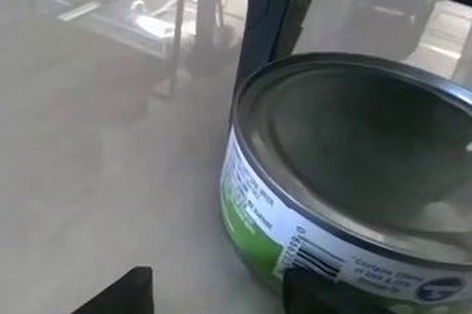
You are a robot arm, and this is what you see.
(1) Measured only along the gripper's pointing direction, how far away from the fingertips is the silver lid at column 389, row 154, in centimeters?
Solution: Looks like 0.7cm.
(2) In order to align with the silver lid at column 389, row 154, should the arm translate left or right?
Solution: right
